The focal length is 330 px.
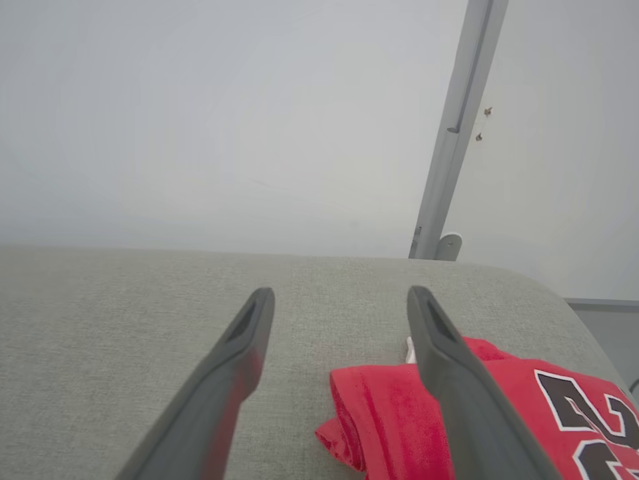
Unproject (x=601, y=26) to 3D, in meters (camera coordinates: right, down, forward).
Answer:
(0.415, -0.316, 0.442)

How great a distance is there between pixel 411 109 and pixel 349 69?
0.328 feet

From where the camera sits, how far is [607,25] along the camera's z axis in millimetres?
442

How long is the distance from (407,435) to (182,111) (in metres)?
0.45

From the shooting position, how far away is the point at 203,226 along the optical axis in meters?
0.55

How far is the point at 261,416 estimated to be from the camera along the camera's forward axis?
0.23 meters

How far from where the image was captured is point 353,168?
0.49 meters

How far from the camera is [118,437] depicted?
21.9cm

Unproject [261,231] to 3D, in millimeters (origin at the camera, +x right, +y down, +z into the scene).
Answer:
(-99, -14, 558)

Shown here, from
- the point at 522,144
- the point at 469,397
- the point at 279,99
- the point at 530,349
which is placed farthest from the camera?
the point at 522,144

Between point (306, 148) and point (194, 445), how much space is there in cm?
44.8

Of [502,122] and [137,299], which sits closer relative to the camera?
[137,299]

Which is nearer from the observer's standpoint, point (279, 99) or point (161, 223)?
point (279, 99)

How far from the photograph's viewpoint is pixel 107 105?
1.436 ft

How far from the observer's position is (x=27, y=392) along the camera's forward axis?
9.55 inches

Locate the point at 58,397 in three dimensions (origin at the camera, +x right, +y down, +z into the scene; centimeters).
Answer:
(-19.4, 11.6, 24.0)

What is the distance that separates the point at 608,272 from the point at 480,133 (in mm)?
502

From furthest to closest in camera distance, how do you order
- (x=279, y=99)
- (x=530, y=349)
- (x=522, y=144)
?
(x=522, y=144) > (x=279, y=99) > (x=530, y=349)

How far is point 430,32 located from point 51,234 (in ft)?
2.17

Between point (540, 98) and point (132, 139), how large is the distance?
24.71 inches

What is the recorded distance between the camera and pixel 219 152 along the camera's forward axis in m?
0.48

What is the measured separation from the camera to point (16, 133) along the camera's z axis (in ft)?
1.50

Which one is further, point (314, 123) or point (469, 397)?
point (314, 123)
